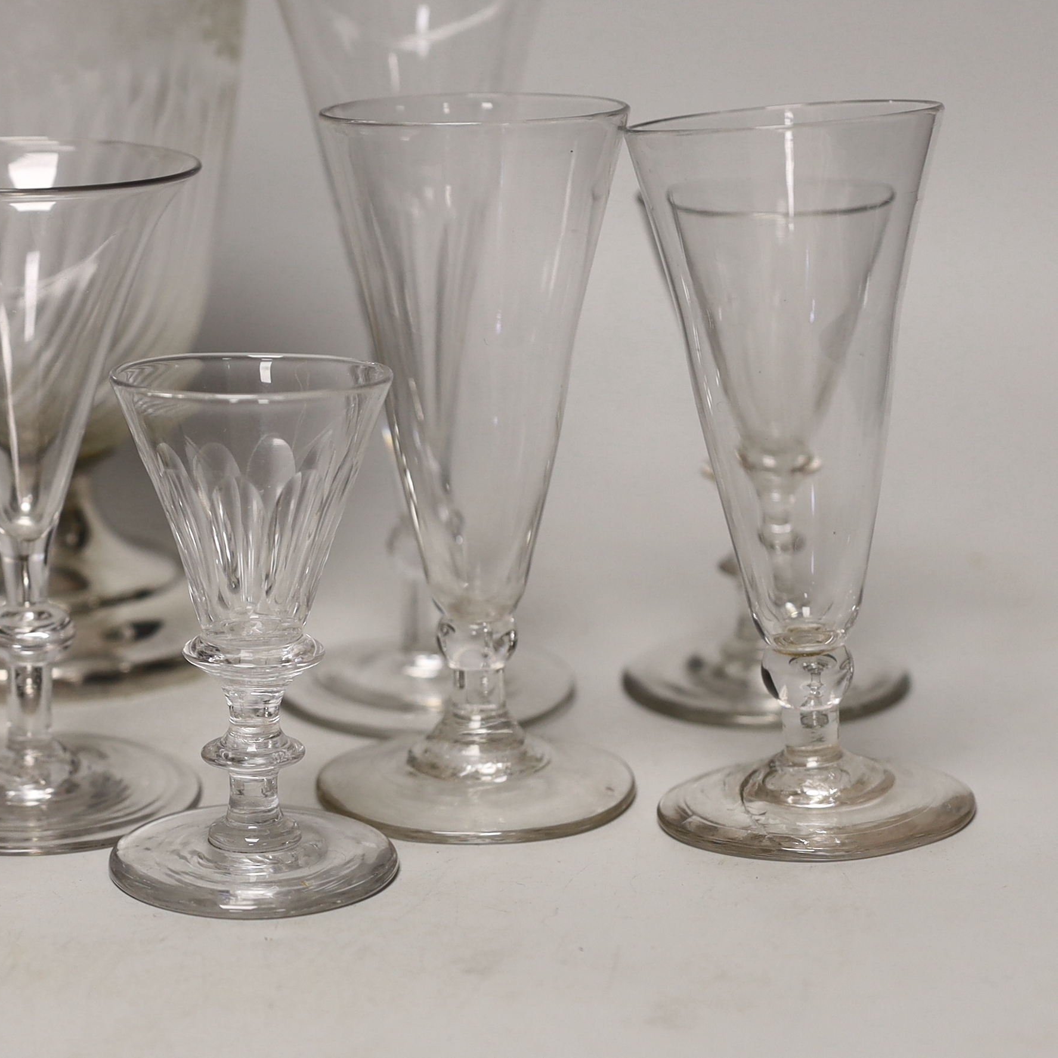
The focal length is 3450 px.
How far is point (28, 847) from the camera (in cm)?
61.7
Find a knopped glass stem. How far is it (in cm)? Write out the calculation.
Pixel: (29, 671)
Edges: (22, 540), (29, 805)
Size in the image = √((29 - 22)² + (805 - 540)²) = 265 px
True size ≈ 4.9 cm
Depth = focal length · true size / size in the image = 3450 · 4.9 / 265 = 63.8 cm
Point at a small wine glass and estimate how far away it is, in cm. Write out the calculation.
Pixel: (798, 438)
Edges: (782, 105), (819, 856)
Size in the image = √((819 - 782)² + (856 - 105)²) = 752 px
True size ≈ 13.2 cm
Depth = focal length · true size / size in the image = 3450 · 13.2 / 752 = 60.6 cm
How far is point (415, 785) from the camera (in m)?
0.64
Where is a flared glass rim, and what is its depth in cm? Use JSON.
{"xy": [151, 179], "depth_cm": 60.2}
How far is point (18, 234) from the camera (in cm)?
60.2
